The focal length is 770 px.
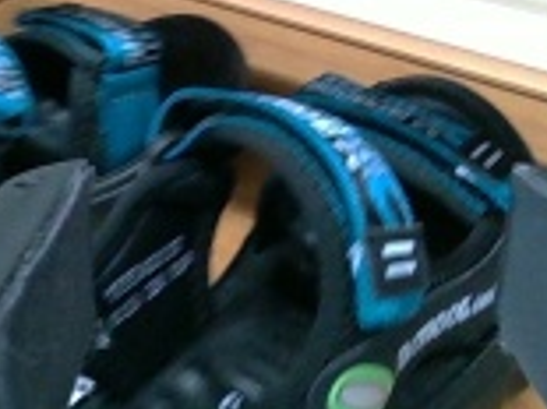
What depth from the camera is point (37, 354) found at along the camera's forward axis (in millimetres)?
77

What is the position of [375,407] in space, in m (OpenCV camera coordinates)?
(0.020, 0.039, 0.153)

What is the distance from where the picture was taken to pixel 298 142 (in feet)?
0.535

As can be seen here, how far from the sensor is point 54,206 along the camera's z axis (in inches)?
3.49

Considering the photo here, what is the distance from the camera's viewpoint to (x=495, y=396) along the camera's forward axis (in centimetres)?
19.8

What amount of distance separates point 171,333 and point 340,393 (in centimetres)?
4.7

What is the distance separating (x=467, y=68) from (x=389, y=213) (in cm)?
22.7

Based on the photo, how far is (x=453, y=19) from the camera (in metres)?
0.430

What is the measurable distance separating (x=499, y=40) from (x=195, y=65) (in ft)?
0.708

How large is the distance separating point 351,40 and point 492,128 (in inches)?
7.13

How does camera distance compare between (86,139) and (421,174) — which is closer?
(421,174)

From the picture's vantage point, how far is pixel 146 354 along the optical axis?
17.2 centimetres

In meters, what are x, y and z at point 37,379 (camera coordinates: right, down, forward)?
(-0.024, 0.018, 0.078)

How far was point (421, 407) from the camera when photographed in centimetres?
17.6

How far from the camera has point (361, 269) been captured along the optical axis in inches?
5.81

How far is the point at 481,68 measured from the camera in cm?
36.1

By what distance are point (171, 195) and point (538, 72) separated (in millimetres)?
244

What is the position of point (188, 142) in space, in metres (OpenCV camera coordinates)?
(-0.020, -0.014, 0.174)
